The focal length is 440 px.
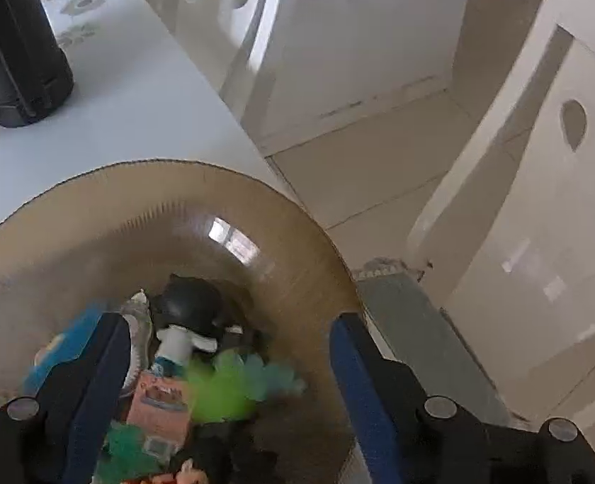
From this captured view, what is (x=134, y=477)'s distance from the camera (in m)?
0.21

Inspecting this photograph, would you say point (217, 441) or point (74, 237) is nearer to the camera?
point (217, 441)

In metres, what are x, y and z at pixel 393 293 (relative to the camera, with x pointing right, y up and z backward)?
(0.141, -0.076, -0.628)

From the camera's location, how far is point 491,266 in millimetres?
526

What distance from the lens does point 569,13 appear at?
1.120 ft

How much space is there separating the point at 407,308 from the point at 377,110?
1033mm

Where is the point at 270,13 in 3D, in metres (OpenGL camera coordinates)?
(-0.024, 0.264, -0.459)

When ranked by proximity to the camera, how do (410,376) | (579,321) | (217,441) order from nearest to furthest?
(410,376)
(217,441)
(579,321)

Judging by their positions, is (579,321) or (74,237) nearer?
(74,237)

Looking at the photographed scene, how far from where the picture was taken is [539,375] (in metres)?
0.49

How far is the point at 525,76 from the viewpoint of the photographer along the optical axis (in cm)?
41.3

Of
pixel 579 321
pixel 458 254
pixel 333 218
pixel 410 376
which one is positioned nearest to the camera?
pixel 410 376

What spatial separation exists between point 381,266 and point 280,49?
1.163 feet

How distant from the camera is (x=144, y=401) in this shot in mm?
242

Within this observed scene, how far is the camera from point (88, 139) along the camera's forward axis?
0.40 m

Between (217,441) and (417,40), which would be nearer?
(217,441)

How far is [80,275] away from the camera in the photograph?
0.29 meters

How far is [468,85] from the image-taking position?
1.65 meters

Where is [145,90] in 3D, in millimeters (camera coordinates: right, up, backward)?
(-164, 166, -438)

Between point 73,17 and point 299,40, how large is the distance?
2.209 ft

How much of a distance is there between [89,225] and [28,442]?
0.818ft

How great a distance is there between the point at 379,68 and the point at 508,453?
4.647ft

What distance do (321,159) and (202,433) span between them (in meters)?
1.22
